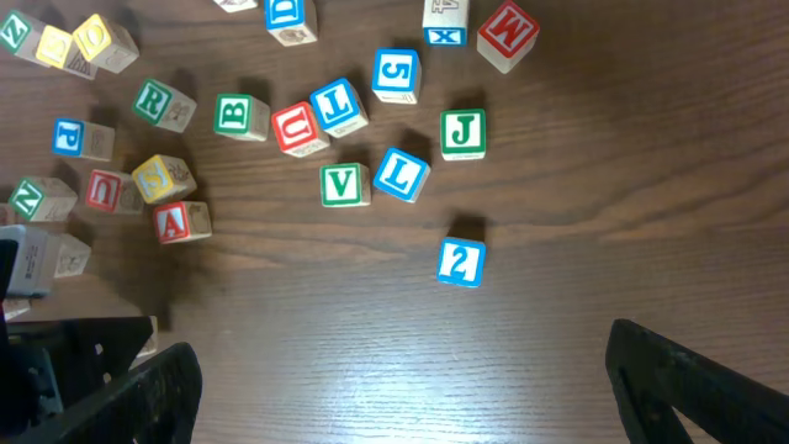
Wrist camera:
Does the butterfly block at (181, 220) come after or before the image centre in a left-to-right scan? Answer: Before
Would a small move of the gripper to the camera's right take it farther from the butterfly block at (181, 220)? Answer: Yes
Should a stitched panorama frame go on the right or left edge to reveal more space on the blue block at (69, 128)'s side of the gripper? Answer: Left
